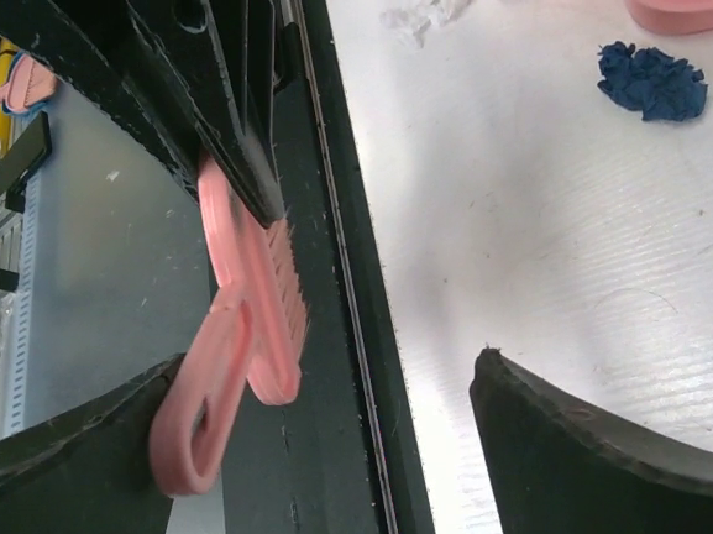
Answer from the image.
**How far does the dark blue scrap at pixel (651, 83) sit from the gripper fingertips?**
0.231 meters.

**How far does the thin pink handle at pixel (193, 420) sit from the gripper fingertips?**
0.042 meters.

